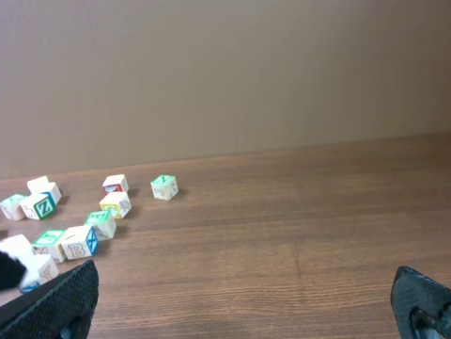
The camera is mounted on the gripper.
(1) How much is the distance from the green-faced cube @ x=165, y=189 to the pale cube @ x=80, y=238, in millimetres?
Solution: ~147 millimetres
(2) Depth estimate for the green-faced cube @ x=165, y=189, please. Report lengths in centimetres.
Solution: ~48.7 centimetres
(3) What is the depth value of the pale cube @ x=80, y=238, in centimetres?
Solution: ~37.5 centimetres
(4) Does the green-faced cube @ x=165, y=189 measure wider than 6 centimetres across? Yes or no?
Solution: No
